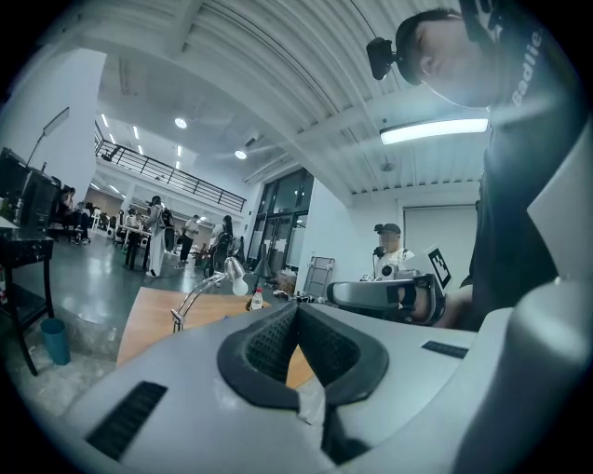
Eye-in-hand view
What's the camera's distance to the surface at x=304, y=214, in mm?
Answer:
approx. 4290 millimetres
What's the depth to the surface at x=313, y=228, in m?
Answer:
approx. 3.624 metres
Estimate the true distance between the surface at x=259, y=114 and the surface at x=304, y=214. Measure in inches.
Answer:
approx. 125.3 inches
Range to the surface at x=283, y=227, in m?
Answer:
approx. 4.738 metres
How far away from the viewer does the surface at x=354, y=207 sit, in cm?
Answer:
approx. 303.4 centimetres
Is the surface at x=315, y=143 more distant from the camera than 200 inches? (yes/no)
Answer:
no
